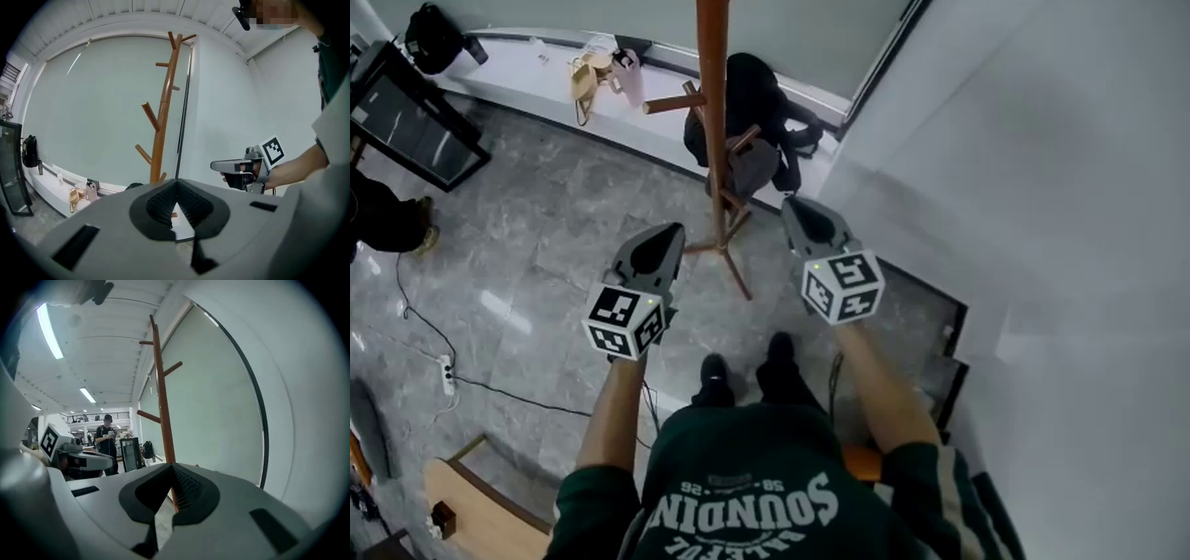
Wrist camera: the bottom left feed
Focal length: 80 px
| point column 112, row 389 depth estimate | 268.1cm |
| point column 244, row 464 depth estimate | 43.1cm |
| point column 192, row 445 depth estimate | 86.4cm |
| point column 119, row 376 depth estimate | 212.4cm |
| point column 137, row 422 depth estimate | 326.2cm |
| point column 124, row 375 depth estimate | 218.1cm |
